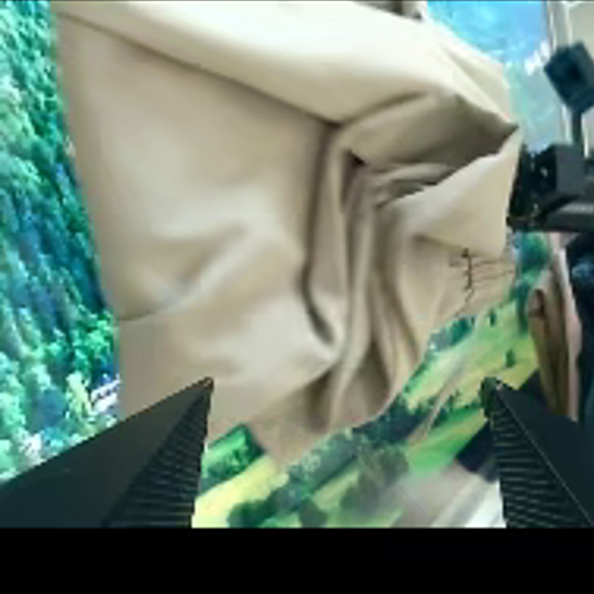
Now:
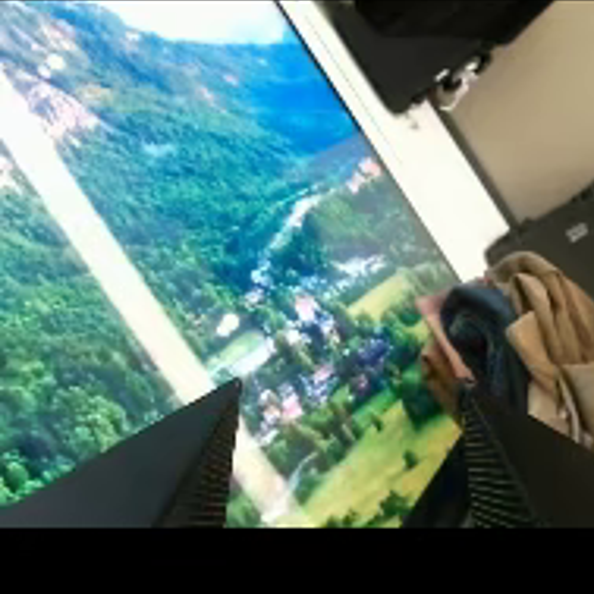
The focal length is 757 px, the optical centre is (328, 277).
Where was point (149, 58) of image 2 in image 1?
out of view
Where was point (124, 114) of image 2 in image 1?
out of view
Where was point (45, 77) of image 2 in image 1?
out of view
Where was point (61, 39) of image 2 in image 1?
out of view
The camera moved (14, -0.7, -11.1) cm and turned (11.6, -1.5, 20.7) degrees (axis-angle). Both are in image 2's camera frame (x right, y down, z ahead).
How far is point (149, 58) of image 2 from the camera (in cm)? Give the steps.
Same point in image 1: out of view, so can't triangulate
Depth ≈ 77.1 cm
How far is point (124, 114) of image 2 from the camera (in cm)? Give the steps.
Same point in image 1: out of view, so can't triangulate
Depth ≈ 70.7 cm
